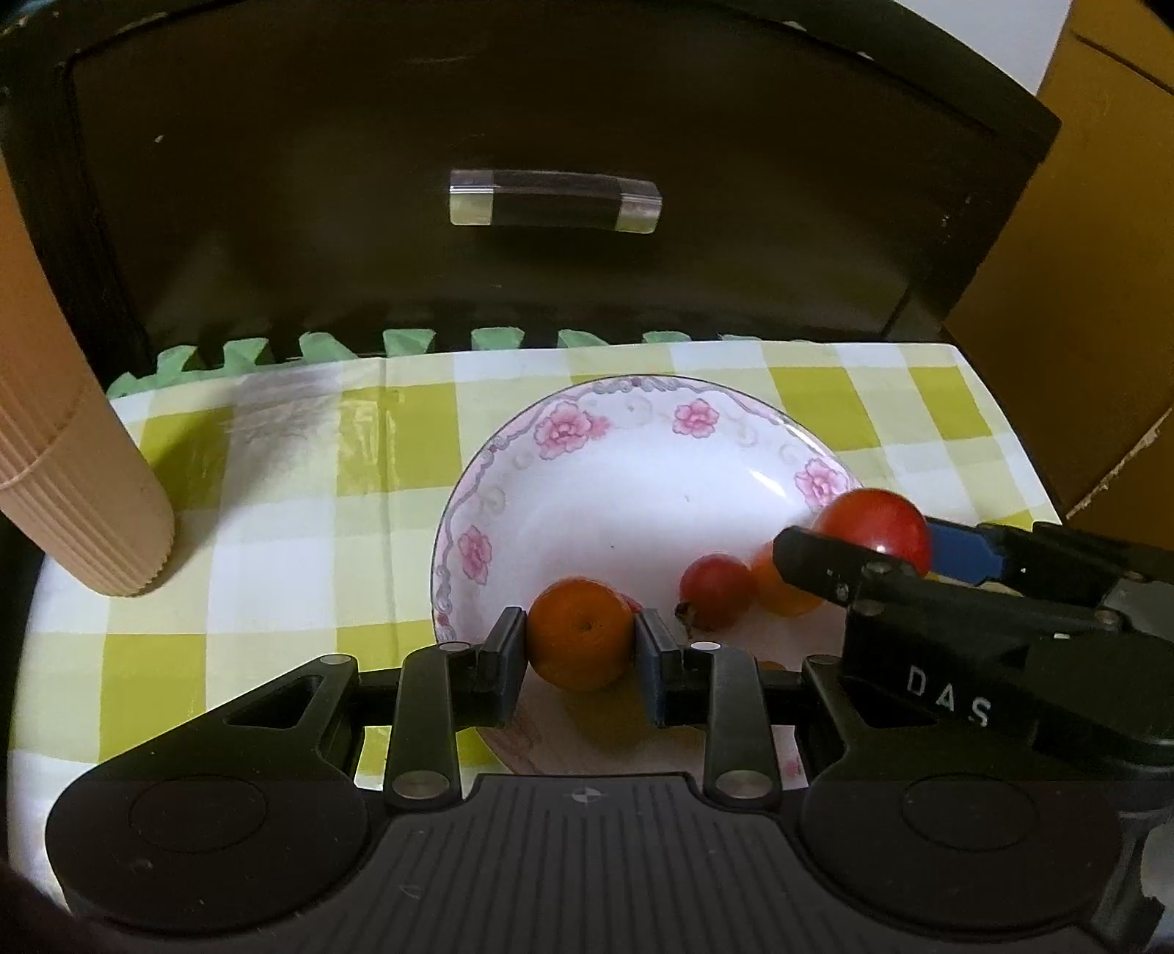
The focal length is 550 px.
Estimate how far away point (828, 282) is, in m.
0.27
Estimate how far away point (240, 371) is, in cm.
23.2
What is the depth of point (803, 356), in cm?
29.3
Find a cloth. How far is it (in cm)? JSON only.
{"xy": [293, 558], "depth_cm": 19.3}
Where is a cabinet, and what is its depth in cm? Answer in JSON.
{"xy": [513, 111], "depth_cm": 17.8}
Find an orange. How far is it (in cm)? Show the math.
Pixel: (580, 641)
Edges: (572, 692), (589, 579)
Span in the image = sqrt((589 - 572)^2 + (692 - 579)^2) = 114 px
Physical span: about 3.1 cm
Depth = focal length * physical span / span in the image = 550 * 3.1 / 114 = 15.0 cm
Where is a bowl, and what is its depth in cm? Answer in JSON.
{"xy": [587, 485], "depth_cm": 21.9}
